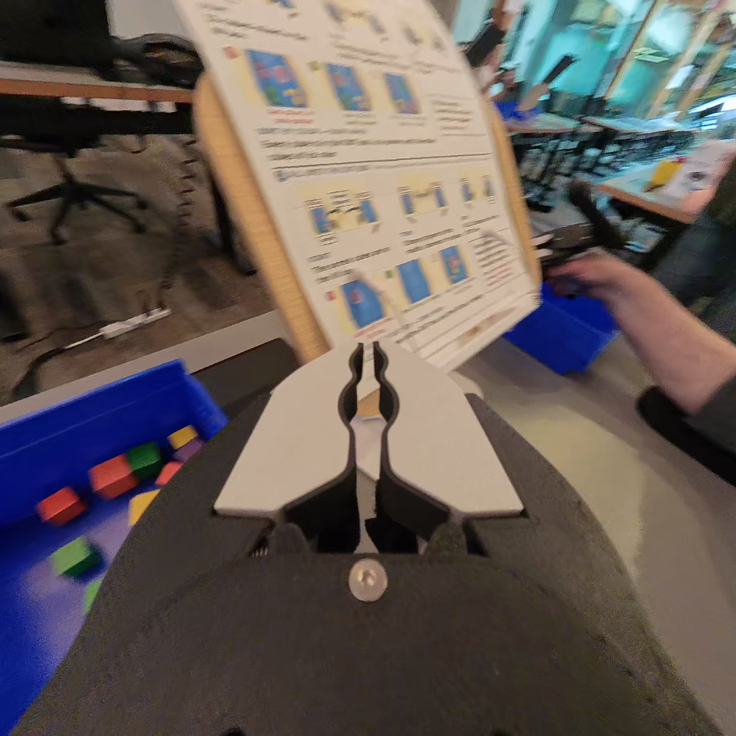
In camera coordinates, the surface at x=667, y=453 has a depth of 0.45 meters.
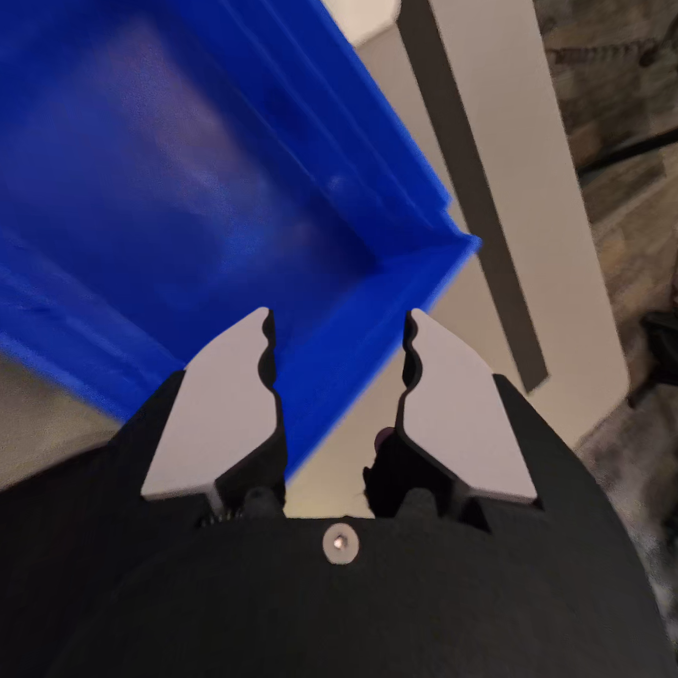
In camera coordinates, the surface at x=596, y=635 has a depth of 0.04 meters.
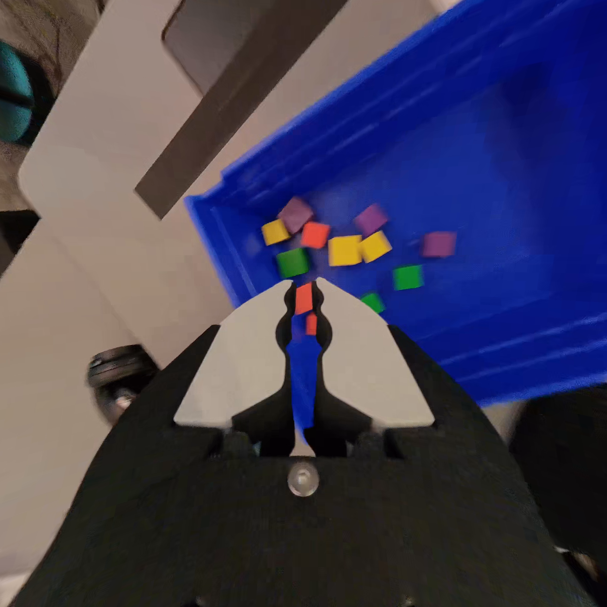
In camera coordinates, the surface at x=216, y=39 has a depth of 0.25 meters.
